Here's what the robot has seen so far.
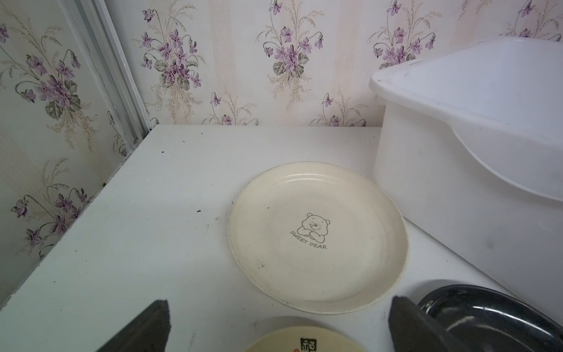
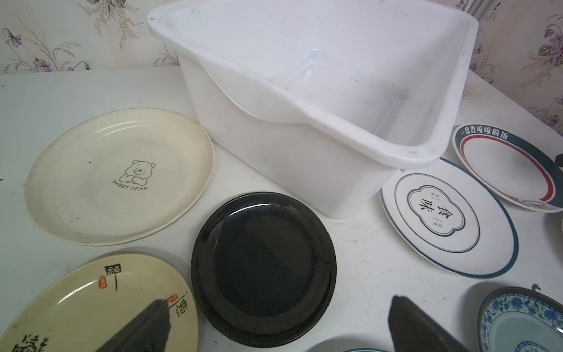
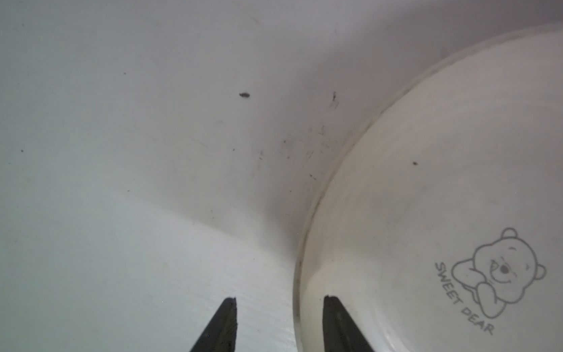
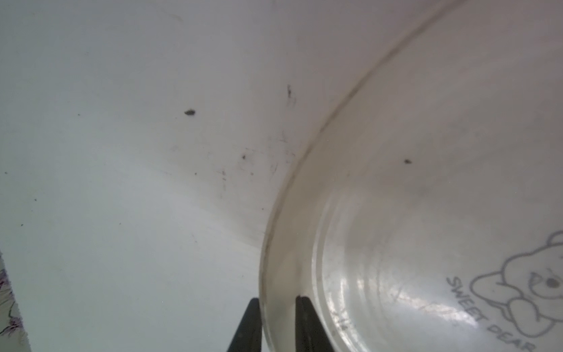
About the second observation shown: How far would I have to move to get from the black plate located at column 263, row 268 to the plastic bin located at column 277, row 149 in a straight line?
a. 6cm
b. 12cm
b.
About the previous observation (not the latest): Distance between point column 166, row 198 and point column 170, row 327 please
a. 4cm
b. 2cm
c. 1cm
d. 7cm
d.
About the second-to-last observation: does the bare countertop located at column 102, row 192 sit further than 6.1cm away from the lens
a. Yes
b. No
a.
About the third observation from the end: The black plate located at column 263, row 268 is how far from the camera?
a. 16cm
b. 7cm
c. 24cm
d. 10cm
c.
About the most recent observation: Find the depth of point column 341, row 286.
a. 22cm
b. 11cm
b.
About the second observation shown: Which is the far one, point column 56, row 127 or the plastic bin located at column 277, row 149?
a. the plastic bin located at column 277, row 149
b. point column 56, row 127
b.
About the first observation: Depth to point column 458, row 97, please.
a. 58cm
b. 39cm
b.
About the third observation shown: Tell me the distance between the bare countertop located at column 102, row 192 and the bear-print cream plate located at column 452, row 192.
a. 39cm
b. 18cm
b.
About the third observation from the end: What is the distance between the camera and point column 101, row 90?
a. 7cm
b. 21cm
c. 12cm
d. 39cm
d.
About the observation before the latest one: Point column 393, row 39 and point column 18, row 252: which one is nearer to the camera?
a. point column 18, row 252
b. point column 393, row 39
b.
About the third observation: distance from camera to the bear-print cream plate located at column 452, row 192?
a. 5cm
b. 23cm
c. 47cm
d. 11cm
d.
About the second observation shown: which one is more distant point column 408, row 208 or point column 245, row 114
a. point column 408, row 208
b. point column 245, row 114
a.
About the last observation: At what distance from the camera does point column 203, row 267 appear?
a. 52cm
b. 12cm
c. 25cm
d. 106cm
b.
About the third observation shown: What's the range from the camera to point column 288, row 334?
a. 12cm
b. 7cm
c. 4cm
a.
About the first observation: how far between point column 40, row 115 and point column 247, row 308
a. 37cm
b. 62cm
a.
